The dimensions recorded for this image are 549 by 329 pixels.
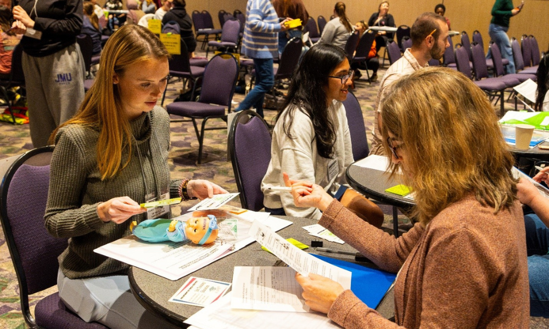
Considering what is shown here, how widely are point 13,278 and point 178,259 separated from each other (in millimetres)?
1818

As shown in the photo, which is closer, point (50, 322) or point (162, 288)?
point (162, 288)

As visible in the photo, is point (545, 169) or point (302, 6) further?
point (302, 6)

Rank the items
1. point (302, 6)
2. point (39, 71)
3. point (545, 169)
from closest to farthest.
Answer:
point (545, 169), point (39, 71), point (302, 6)

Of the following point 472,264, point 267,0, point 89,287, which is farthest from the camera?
point 267,0

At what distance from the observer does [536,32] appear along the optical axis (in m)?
12.5

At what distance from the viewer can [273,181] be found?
2.38 m

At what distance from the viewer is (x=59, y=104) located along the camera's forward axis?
3758 millimetres

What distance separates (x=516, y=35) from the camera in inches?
498

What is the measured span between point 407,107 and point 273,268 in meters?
0.59

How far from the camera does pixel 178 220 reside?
1623 mm

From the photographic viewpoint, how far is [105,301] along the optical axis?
151 cm

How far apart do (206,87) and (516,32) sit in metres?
10.6

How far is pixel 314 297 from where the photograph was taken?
117 cm

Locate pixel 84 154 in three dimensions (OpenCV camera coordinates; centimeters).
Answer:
(-61, -3, 156)

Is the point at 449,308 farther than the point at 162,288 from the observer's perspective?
No

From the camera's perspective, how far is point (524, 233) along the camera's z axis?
1119 millimetres

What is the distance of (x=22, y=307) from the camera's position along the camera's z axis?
1632 mm

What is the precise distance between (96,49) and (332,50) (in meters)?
5.65

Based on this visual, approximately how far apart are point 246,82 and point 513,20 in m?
8.50

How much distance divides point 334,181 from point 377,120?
0.79 m

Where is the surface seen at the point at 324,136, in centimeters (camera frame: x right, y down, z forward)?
(24, -13, 234)

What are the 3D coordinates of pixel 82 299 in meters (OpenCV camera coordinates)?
(-0.60, 0.42, 1.52)
